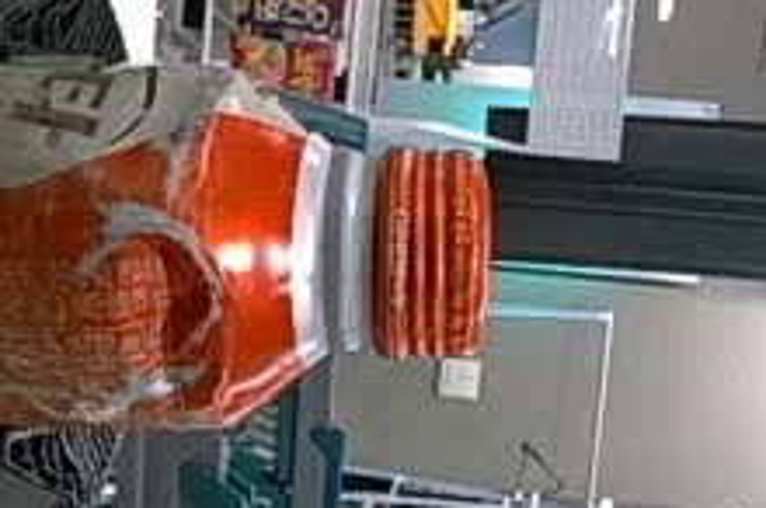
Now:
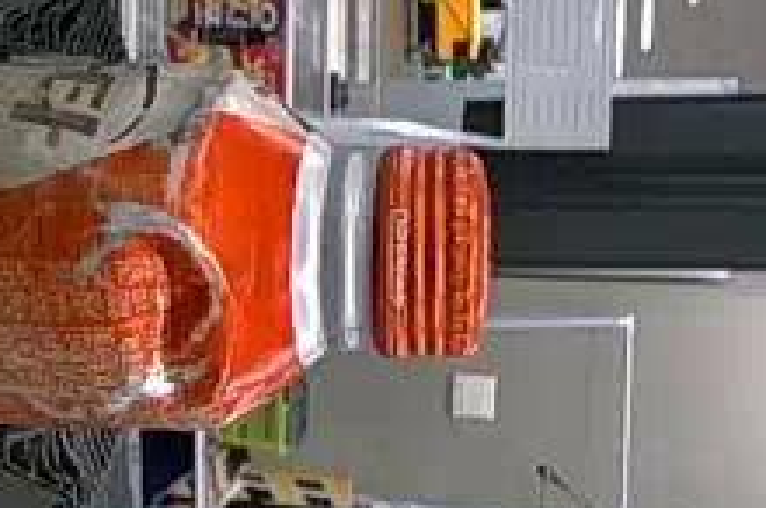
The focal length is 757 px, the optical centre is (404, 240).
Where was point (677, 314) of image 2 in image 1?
[650, 313]
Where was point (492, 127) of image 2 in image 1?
[516, 134]
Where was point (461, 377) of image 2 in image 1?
[448, 360]
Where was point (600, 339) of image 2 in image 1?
[582, 331]
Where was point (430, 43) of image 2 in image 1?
[406, 38]
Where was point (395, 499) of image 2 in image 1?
[381, 468]
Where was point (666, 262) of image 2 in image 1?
[658, 264]
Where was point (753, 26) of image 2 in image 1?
[721, 49]
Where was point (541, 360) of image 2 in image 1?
[524, 347]
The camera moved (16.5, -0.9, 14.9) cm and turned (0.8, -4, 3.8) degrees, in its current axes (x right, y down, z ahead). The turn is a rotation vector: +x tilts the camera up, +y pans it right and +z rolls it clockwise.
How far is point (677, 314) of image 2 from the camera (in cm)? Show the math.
Match in image 1: (650, 313)
Lens distortion: small
Without the rotation = (650, 313) rotated by (-0.8, 4, -3.8) degrees = (715, 307)
Shift in x = 715 - 677 = 38 px
Pixels from centre = 715 - 404 = 311 px
Depth = (focal length * move right - pixels from centre * move ahead) / shift = (757 * 16.5 - 311 * 14.9) / 38 = (12490.5 - 4633.9) / 38 = 7856.6 / 38 = 206.8 cm
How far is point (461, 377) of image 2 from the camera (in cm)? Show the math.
Match in image 1: (448, 360)
Lens distortion: small
Without the rotation = (448, 360) rotated by (-0.8, 4, -3.8) degrees = (510, 367)
Shift in x = 510 - 461 = 49 px
Pixels from centre = 510 - 404 = 106 px
Depth = (focal length * move right - pixels from centre * move ahead) / shift = (757 * 16.5 - 106 * 14.9) / 49 = (12490.5 - 1579.4) / 49 = 10911.1 / 49 = 222.7 cm
